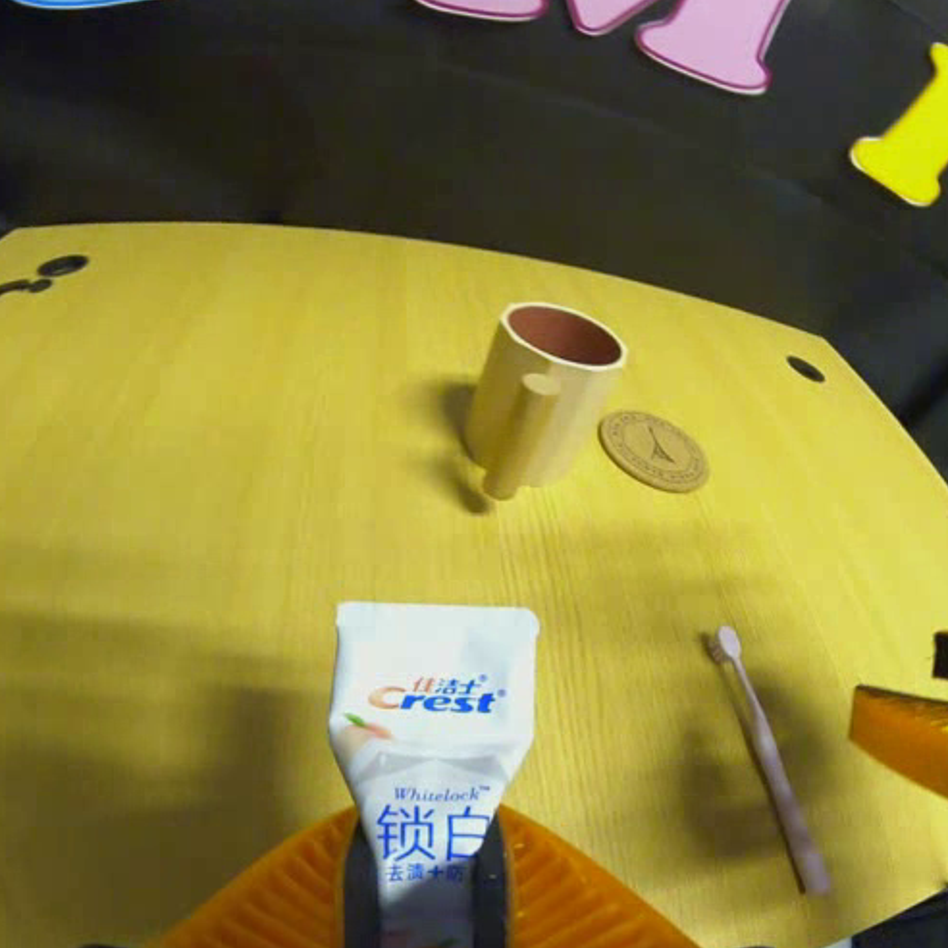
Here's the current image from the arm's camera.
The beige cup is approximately 7.4 centimeters in width.
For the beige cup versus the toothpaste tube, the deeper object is the beige cup.
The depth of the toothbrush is 32.5 centimeters.
